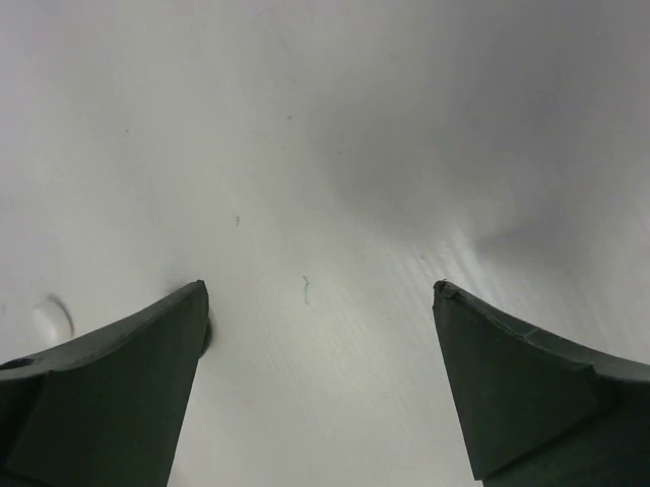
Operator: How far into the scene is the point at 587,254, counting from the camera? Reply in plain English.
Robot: Seen from the camera, the point at 587,254 lies at a depth of 145 mm.
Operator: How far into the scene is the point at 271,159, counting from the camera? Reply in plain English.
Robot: Seen from the camera, the point at 271,159 lies at a depth of 209 mm.
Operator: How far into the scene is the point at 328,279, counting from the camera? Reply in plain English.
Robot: Seen from the camera, the point at 328,279 lies at a depth of 211 mm.
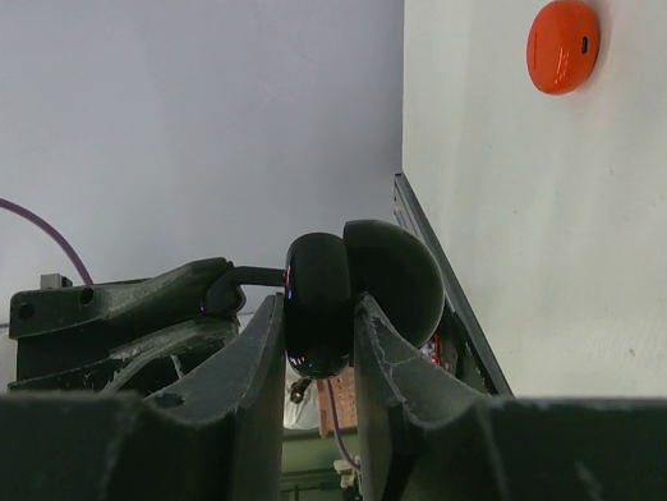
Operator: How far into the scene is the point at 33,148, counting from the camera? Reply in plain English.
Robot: Seen from the camera, the point at 33,148 lies at a depth of 782 mm.
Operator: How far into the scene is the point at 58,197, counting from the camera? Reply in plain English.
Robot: Seen from the camera, the point at 58,197 lies at a depth of 832 mm.
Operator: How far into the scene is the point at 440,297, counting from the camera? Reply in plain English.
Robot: Seen from the camera, the point at 440,297 lies at a depth of 159 mm.
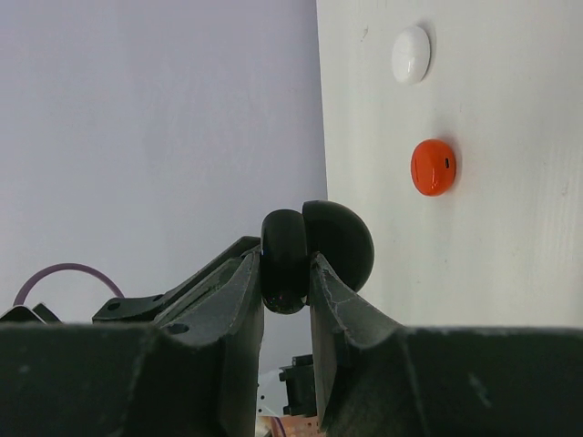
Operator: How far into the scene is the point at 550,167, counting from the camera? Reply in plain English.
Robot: Seen from the camera, the point at 550,167 lies at a depth of 198 mm.
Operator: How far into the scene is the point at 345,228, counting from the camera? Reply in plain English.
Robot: Seen from the camera, the point at 345,228 lies at a depth of 155 mm.
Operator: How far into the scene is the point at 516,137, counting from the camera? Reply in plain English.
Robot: Seen from the camera, the point at 516,137 lies at a depth of 220 mm.
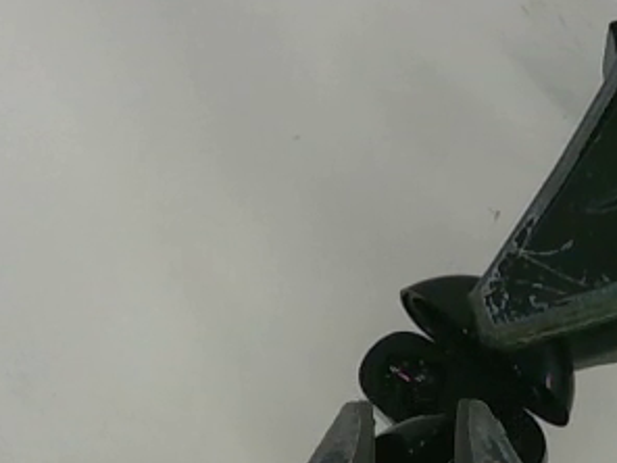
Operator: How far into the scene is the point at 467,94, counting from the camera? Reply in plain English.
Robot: Seen from the camera, the point at 467,94 lies at a depth of 422 mm.
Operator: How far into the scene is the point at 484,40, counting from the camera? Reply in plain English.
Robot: Seen from the camera, the point at 484,40 lies at a depth of 441 mm.
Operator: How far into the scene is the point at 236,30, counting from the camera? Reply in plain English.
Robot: Seen from the camera, the point at 236,30 lies at a depth of 462 mm.
